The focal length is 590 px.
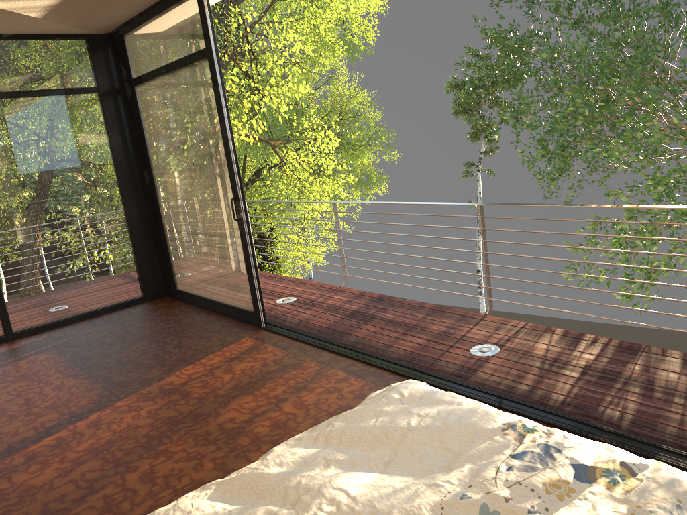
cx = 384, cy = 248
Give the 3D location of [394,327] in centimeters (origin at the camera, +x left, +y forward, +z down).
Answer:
(-6, 407, 54)

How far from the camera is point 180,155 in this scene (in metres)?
4.85

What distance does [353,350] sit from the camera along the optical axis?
12.3 ft

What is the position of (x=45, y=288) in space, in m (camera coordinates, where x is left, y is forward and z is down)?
(2.95, 5.16, 0.34)

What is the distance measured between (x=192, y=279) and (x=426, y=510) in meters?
4.48

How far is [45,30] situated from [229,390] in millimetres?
3434

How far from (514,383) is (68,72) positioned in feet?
15.1

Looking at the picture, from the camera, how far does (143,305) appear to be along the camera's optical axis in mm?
5623

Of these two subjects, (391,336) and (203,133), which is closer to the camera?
(391,336)

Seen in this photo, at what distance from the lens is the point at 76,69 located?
17.1ft

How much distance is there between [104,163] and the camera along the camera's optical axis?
213 inches

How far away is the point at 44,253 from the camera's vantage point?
514 cm

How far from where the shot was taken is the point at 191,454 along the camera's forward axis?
2.74m

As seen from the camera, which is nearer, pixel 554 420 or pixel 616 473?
pixel 616 473

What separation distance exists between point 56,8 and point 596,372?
395 centimetres

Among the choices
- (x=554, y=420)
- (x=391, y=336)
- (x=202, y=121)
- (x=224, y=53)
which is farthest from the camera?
(x=224, y=53)

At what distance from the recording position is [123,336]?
471 cm

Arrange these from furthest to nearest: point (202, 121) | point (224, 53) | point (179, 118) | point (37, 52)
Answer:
point (224, 53)
point (37, 52)
point (179, 118)
point (202, 121)

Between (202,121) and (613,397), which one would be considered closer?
(613,397)

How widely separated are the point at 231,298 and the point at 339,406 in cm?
203

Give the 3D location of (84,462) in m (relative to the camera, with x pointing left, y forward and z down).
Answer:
(1.42, 2.80, 1.01)

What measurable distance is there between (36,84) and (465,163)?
1935 centimetres

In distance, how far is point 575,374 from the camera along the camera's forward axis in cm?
301
